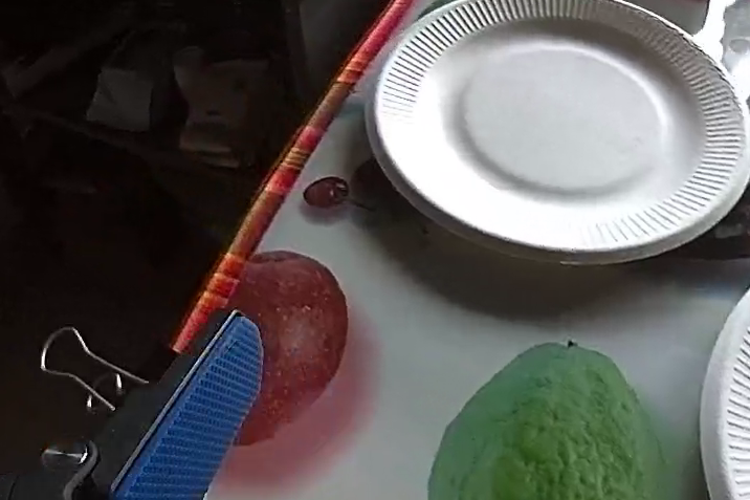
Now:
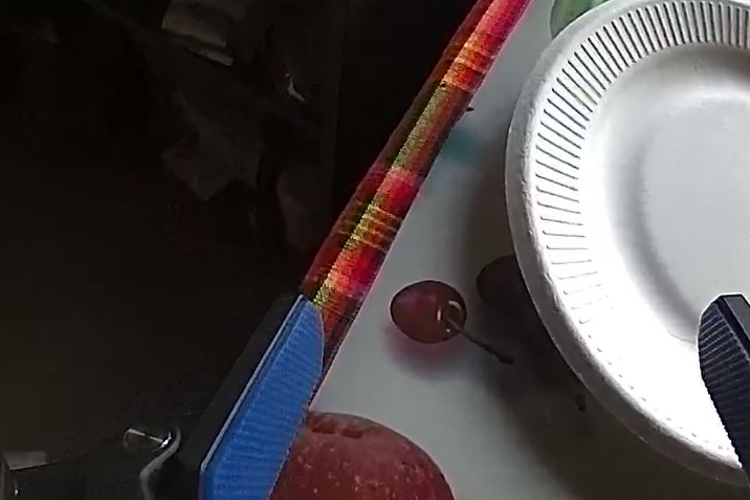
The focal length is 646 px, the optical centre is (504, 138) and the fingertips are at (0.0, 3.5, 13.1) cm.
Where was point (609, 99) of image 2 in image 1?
[437, 62]
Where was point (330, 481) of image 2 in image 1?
[264, 287]
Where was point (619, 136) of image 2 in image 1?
[447, 82]
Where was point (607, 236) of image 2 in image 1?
[439, 137]
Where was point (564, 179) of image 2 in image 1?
[403, 108]
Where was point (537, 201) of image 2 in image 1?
[384, 125]
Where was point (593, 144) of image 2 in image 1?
[426, 88]
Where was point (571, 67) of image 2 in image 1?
[408, 49]
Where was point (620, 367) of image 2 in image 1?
[452, 206]
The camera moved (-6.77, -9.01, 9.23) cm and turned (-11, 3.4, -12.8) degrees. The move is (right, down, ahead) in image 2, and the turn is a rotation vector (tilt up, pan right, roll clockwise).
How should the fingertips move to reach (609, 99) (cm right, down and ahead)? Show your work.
In image 1: (437, 62)
Lens distortion: small
With the camera's turn undone = (437, 62) rotated by (11, -3.4, 12.8) degrees = (428, -87)
Disparity in y = -87 - 99 = -186 px
Pixels from centre = -87 - 138 = -225 px
Depth = (focal length * move down - pixels from centre * move ahead) / disparity = (646 * (-9.01) - (-225) * 9.23) / (-186) = (-5820.46 - (-2076.75)) / (-186) = -3743.71 / (-186) = 20.1 cm
Right of the camera = (x - centre x) * depth / focal length = (609 - 504) * 20.1 / 646 = 3.3 cm
Down from the camera = (y - centre y) * depth / focal length = (99 - 138) * 20.1 / 646 = -1.2 cm
Offset = (right, down, depth) - fingertips = (3.3, -1.2, 20.1) - (0.0, 3.5, 13.1) = (3.3, -4.7, 7.0) cm
Is that point where the fingertips would close? no
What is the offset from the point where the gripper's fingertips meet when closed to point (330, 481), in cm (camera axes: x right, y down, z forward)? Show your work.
In image 1: (264, 287)
Lens distortion: too large to triangulate
Estimated depth ~ 13.2 cm
Right of the camera ~ -4.1 cm
Down from the camera ~ 8.0 cm
Offset = (right, down, depth) - fingertips = (-4.1, 8.0, 13.2) - (0.0, 3.5, 13.1) = (-4.1, 4.5, 0.1) cm
Is that point where the fingertips would close? no
